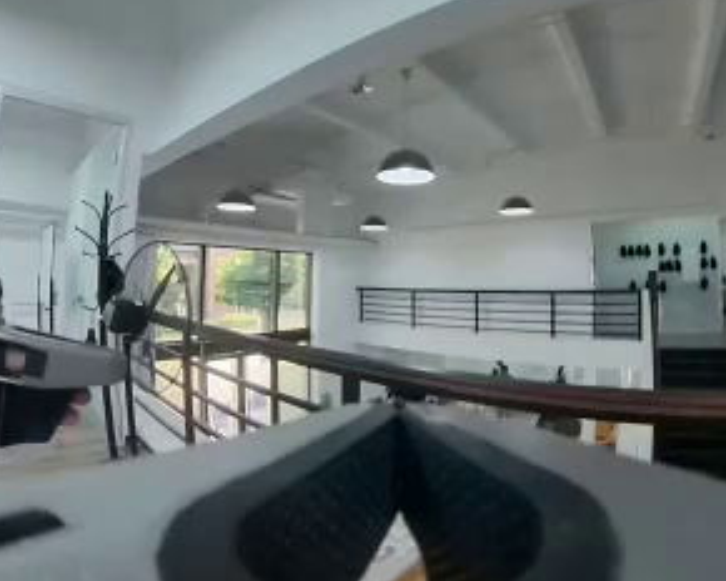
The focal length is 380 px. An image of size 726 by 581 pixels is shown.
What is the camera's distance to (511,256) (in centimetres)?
644.8

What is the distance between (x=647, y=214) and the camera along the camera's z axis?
486.4cm

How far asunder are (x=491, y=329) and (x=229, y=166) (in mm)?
5211

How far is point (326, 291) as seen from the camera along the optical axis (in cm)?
742.9

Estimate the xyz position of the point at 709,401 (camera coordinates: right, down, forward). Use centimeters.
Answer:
(76.3, 28.7, 65.2)

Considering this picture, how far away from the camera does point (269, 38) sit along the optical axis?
1577mm

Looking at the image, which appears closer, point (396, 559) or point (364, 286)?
point (396, 559)

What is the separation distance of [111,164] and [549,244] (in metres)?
6.276

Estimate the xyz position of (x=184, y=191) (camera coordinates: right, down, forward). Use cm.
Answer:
(-263.2, -136.7, 517.8)

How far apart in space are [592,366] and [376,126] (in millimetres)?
5016

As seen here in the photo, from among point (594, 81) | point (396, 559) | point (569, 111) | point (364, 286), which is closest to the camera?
point (396, 559)

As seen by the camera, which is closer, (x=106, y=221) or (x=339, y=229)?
(x=106, y=221)

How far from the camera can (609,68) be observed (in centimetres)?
336.6

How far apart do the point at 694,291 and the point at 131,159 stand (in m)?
7.773

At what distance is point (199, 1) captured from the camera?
2231 millimetres

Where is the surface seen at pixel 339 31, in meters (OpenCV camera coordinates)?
(-0.114, -0.996, 1.255)

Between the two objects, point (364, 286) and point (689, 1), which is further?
point (364, 286)

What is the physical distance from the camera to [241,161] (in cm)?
569.9

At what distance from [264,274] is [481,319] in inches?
164.25

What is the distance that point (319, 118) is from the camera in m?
4.967

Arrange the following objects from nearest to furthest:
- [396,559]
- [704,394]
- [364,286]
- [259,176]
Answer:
[396,559], [704,394], [259,176], [364,286]

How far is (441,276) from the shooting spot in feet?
23.685

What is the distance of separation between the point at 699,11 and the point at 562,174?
3559mm
